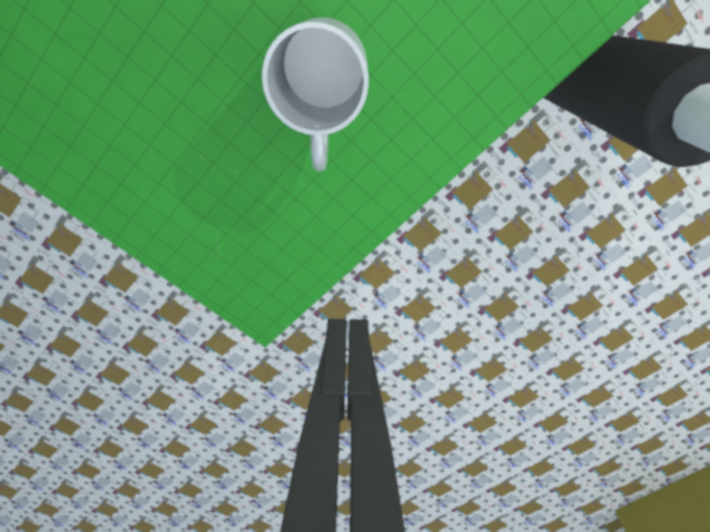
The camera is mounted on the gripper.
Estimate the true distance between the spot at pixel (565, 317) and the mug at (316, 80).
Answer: I'd say 5 feet.
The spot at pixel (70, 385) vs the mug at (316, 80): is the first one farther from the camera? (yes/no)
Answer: yes
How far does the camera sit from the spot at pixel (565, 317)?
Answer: 5 feet.
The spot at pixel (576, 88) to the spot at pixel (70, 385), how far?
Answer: About 6 feet, straight-line.
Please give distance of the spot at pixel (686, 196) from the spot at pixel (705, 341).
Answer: Somewhere around 2 feet.
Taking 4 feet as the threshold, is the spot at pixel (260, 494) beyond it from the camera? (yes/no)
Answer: yes
